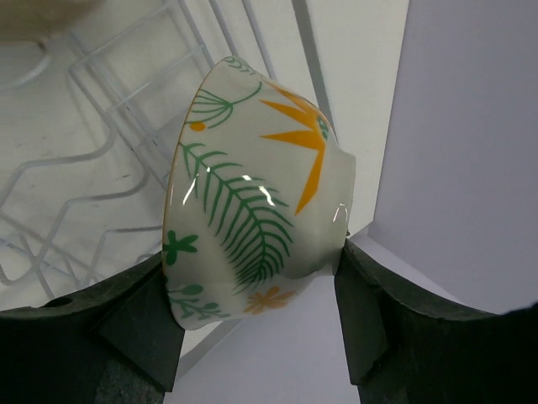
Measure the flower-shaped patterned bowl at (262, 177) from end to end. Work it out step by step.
Actual size ≈ 8.5 cm
Endpoints: (239, 317), (278, 85)
Size in pixels = sqrt((278 - 239)^2 + (317 - 85)^2) = 235 px
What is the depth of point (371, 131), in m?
0.419
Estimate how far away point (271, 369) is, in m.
0.432
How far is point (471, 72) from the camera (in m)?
0.328
